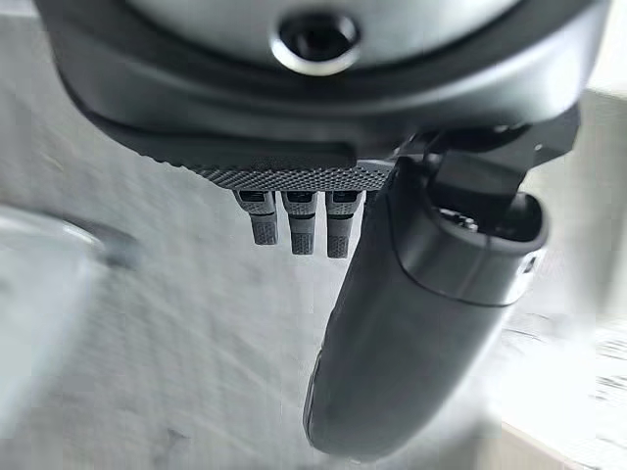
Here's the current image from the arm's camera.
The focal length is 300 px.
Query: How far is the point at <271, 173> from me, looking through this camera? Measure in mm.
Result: roughly 86 mm
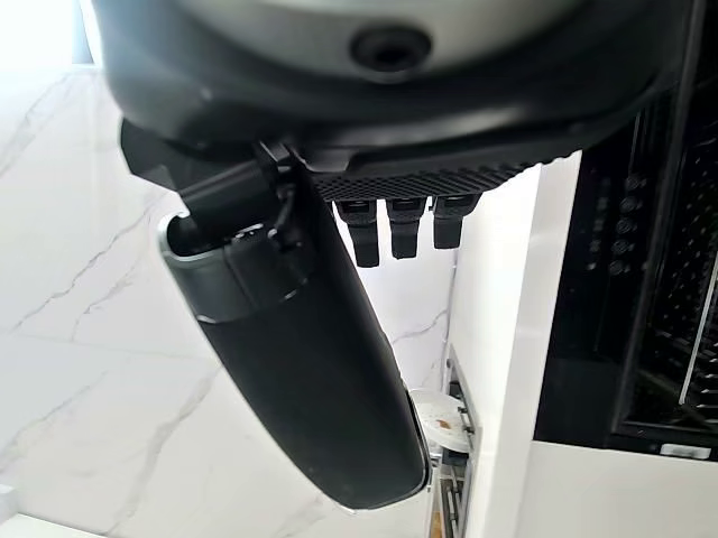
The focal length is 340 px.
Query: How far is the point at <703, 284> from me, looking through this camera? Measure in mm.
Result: roughly 385 mm
